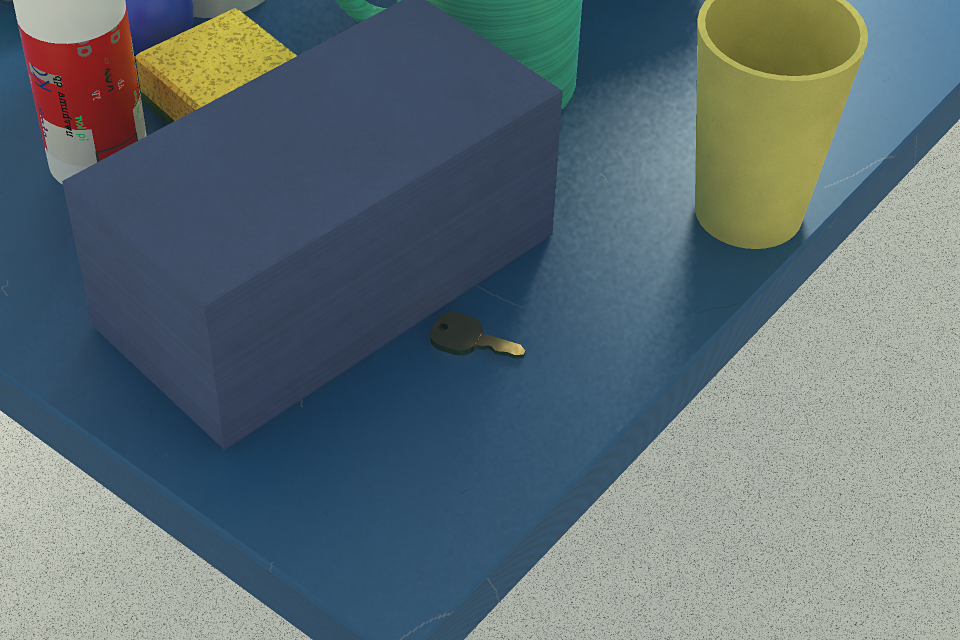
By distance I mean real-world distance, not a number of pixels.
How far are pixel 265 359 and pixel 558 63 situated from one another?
221 millimetres

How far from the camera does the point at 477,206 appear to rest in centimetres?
68.6

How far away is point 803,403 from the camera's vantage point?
1.789 metres

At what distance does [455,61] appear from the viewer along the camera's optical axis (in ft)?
2.275

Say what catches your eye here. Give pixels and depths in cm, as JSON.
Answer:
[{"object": "box", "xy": [315, 213], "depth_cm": 63.0}, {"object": "key", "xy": [468, 337], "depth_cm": 69.5}]

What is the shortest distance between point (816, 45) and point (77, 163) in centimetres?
32.0

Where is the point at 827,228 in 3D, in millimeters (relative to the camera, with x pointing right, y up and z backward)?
(153, 40, -754)

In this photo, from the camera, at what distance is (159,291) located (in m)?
0.623

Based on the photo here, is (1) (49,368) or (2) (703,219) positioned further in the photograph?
(2) (703,219)

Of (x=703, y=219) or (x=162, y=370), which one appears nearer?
(x=162, y=370)

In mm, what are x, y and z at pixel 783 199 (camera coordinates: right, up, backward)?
(127, 50, -715)

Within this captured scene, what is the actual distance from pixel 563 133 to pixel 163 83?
7.20 inches

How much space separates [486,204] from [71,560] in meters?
1.059

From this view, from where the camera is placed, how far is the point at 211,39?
30.91 inches

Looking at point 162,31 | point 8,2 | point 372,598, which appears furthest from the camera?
point 8,2

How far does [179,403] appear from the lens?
2.188 feet

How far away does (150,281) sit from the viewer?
624 millimetres

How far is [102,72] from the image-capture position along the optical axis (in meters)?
0.712
